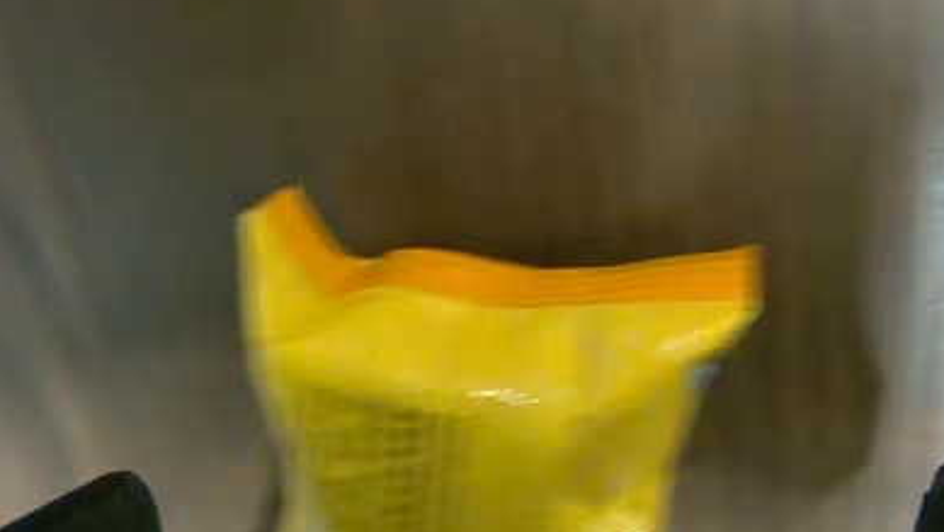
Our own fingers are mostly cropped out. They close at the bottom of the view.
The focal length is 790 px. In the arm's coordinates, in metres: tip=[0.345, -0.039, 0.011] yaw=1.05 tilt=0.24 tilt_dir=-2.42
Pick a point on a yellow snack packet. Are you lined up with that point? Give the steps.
Yellow snack packet: at (476, 380)
Spot straight below the gripper: (529, 528)
Gap right in the image ≈ -0.006 m
Gap up in the image ≈ 0.021 m
Image right, in the arm's axes = (cos(yaw), sin(yaw)) = (cos(1.05), sin(1.05)) = (0.498, 0.867)
Image up, in the arm's axes = (-sin(yaw), cos(yaw)) = (-0.867, 0.498)
Move = gap right × image right + gap up × image up = -0.006 × (0.498, 0.867) + 0.021 × (-0.867, 0.498) = (-0.021, 0.005) m
Target = tip + move = (0.345, -0.039) + (-0.021, 0.005) = (0.324, -0.034) m
Length of the move = √((-0.021)² + 0.005²) = 0.022 m
Lined up (within 0.02 m)? 0.022 ≥ 0.02, so no
